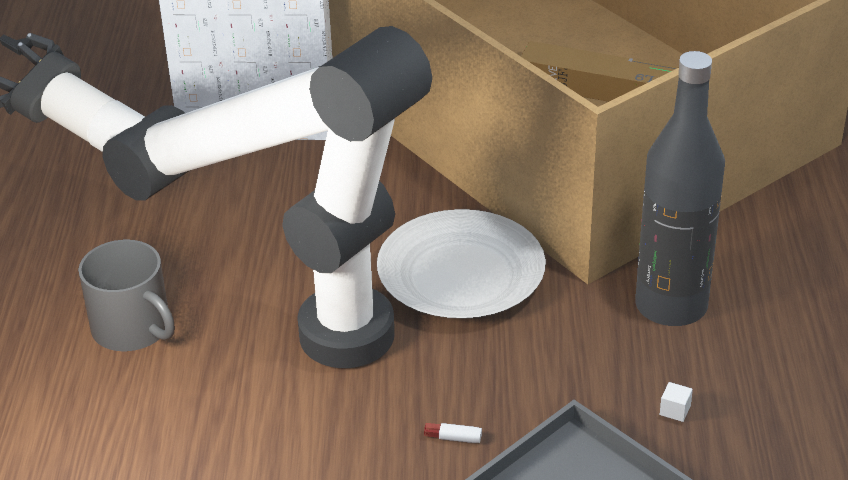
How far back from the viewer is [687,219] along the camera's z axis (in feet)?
5.254

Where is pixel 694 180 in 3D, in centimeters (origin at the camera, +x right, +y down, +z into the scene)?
(26.0, -5.7, 157.2)

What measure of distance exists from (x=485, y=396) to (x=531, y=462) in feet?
0.330

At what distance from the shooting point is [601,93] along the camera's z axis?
78.65 inches

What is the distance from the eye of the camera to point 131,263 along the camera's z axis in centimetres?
170.8

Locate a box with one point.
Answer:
(593, 70)

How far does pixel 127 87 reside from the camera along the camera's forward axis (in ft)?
6.738

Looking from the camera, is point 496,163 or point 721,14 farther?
point 721,14

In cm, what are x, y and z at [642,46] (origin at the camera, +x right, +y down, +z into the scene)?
(28.0, -24.8, 209.7)

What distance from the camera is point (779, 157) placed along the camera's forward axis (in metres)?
1.857

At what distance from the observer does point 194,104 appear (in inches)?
76.06

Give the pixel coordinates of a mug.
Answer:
(130, 307)

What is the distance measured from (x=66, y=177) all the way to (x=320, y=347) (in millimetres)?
453

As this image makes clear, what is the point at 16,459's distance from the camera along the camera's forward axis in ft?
5.133

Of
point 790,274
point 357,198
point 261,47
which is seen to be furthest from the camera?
point 261,47

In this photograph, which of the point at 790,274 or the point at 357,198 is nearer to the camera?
the point at 357,198

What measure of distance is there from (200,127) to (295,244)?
0.160 metres

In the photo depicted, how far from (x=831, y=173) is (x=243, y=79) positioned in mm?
688

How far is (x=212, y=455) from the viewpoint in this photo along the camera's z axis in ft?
5.129
